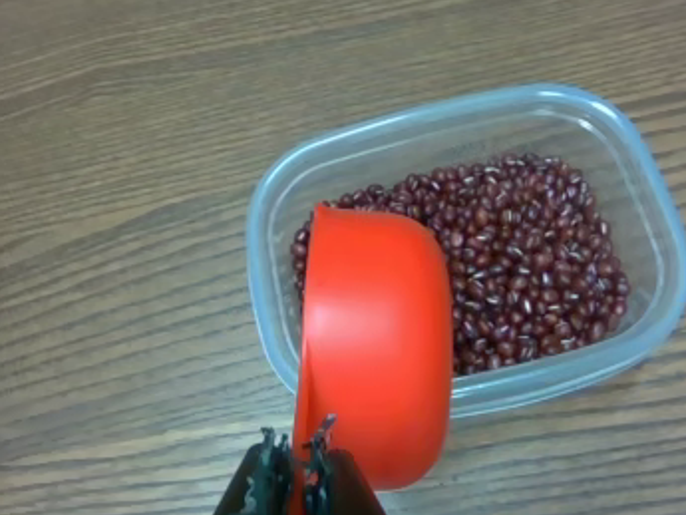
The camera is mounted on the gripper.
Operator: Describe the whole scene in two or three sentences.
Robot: A clear plastic container holding many small dark red beans sits on a brown wood-grain surface. A gripper at the bottom of the view holds a bright red scoop or cup, tilted on its side over the edge of the container.
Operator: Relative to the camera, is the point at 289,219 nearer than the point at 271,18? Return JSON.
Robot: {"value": true}
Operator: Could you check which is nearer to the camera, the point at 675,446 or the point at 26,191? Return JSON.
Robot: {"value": "point at 675,446"}
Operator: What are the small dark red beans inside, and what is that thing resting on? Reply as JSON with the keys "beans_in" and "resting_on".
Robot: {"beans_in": "clear plastic container", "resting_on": "wooden surface"}
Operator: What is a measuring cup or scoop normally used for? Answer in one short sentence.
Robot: It is normally used to scoop up and measure out ingredients.
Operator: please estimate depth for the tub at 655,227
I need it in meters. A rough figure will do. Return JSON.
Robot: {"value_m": 0.24}
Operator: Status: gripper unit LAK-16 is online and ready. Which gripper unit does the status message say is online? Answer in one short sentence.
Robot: The unit that is online is LAK-16.
